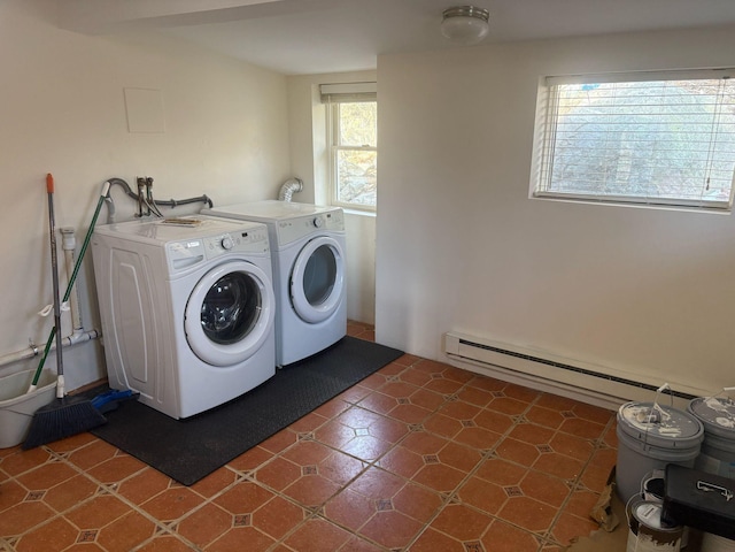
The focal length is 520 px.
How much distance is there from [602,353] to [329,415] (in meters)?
1.53

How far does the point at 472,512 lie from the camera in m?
2.08

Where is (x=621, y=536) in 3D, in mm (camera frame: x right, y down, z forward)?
(962, 984, 1956)

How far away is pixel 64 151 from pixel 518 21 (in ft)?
7.88

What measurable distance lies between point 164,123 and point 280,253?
1108mm

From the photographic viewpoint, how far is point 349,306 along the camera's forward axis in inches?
166

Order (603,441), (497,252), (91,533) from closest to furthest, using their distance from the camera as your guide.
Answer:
(91,533) → (603,441) → (497,252)

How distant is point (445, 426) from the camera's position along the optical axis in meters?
2.70

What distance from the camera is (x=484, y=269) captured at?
3146 mm

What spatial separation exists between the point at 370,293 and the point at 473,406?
1.45m

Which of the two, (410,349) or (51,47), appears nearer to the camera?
(51,47)

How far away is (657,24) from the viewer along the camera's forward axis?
230 centimetres

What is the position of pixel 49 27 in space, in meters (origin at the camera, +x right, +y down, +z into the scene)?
(-1.60, -1.25, 2.61)

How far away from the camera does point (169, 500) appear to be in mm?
2119

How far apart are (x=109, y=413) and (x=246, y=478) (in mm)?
968

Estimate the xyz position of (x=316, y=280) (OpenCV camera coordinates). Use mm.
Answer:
(-347, 27, 3514)

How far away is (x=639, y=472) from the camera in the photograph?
6.69ft

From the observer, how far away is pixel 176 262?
246cm

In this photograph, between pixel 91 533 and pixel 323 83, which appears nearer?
pixel 91 533

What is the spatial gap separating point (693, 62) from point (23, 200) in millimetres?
3307

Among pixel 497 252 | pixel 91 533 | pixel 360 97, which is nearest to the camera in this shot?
pixel 91 533

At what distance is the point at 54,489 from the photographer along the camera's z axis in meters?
2.19
